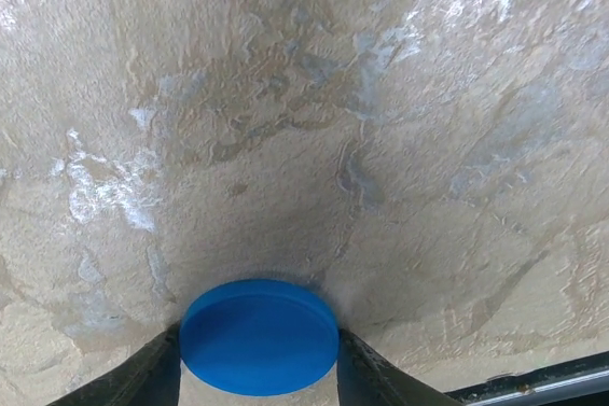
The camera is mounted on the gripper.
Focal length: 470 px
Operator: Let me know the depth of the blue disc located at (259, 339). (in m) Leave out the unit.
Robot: 0.140
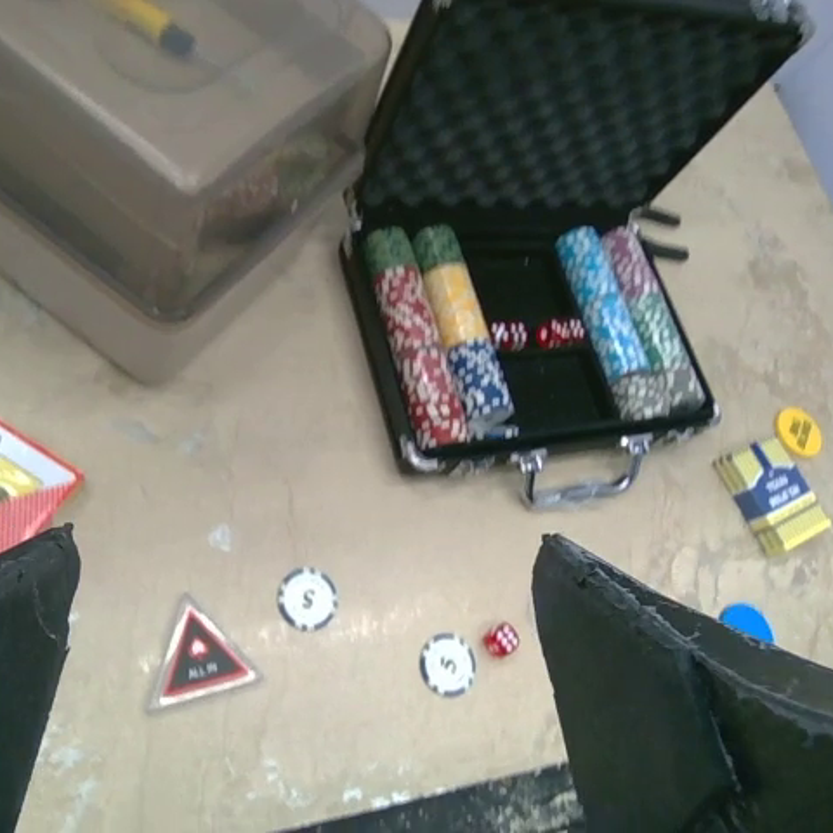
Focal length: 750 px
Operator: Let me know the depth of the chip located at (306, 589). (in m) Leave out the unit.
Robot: 0.496
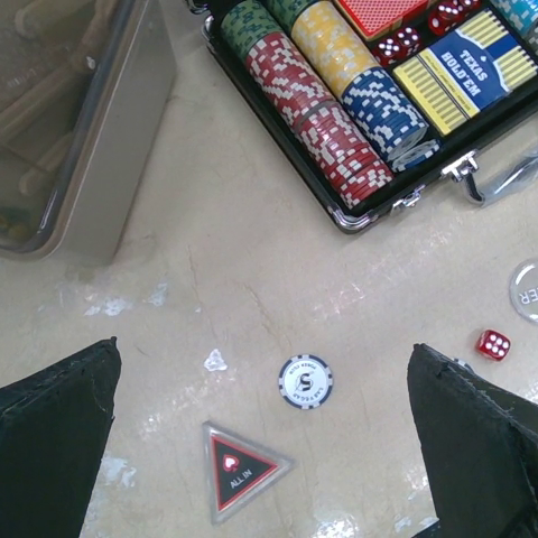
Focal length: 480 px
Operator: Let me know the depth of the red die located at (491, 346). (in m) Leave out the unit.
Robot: 0.346
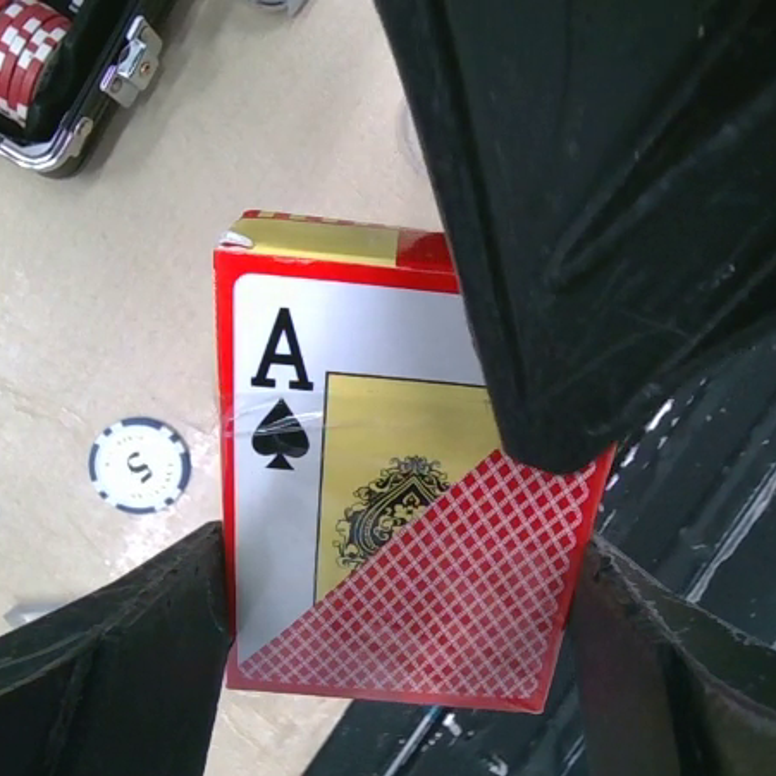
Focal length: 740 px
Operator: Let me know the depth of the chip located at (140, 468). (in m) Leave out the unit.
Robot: 0.304
